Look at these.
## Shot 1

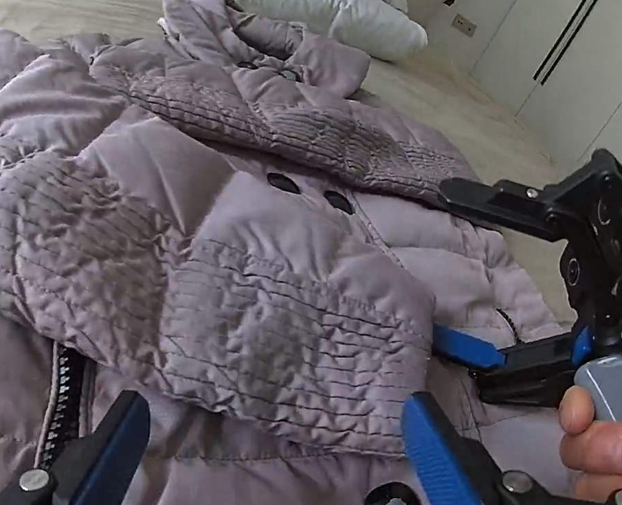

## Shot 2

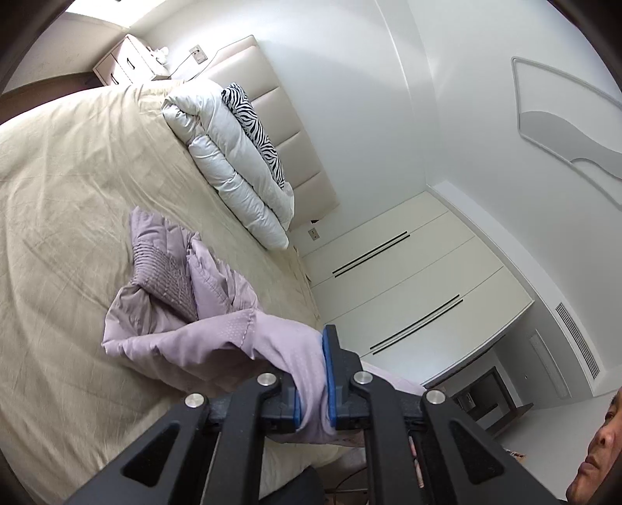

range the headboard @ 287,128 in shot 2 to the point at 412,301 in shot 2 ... 1917 millimetres
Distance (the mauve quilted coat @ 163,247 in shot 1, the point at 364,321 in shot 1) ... 101 millimetres
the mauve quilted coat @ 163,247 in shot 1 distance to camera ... 181 millimetres
